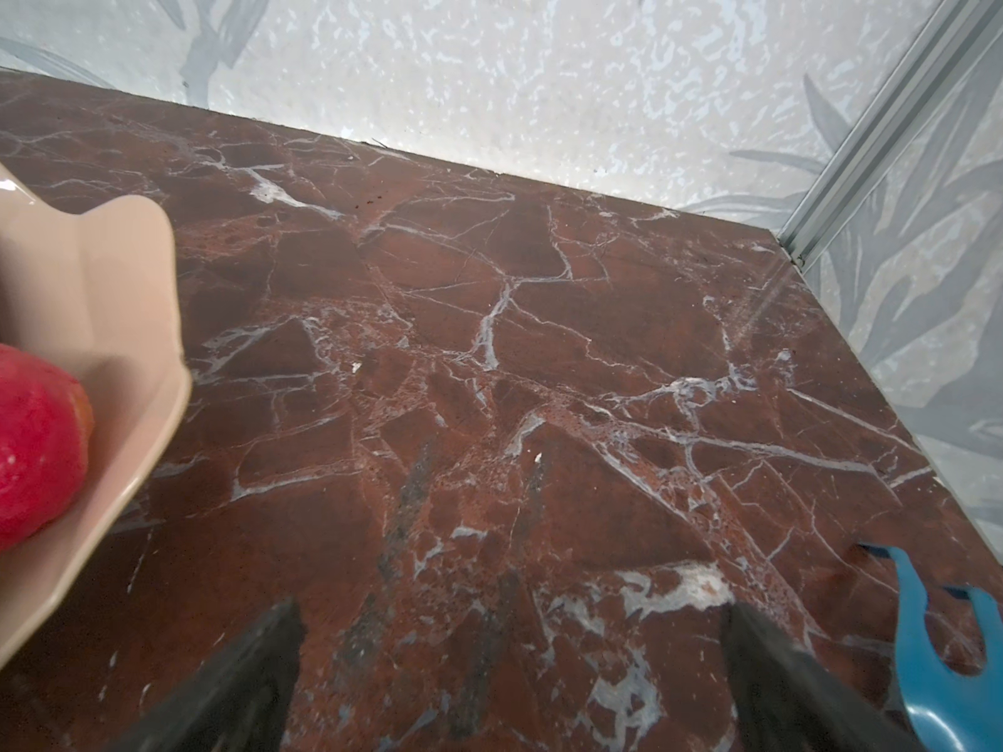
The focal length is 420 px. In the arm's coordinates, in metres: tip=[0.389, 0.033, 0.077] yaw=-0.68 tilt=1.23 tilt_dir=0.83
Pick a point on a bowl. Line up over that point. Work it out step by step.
Bowl: pixel (76, 272)
Spot straight below the gripper: (465, 685)
Offset right in the picture ≈ -0.167 m
Offset up in the picture ≈ 0.118 m
Picture right, in the arm's axes = (cos(yaw), sin(yaw)) = (cos(-0.68), sin(-0.68)) = (0.778, -0.629)
Picture up, in the arm's axes = (-sin(yaw), cos(yaw)) = (0.629, 0.778)
Move = offset right × picture right + offset up × picture up = -0.167 × (0.778, -0.629) + 0.118 × (0.629, 0.778) = (-0.056, 0.197) m
New position = tip + move = (0.389, 0.033) + (-0.056, 0.197) = (0.333, 0.230) m
Distance to move = √((-0.056)² + 0.197²) = 0.205 m
Lined up already (within 0.02 m)? 0.205 ≥ 0.02, so no
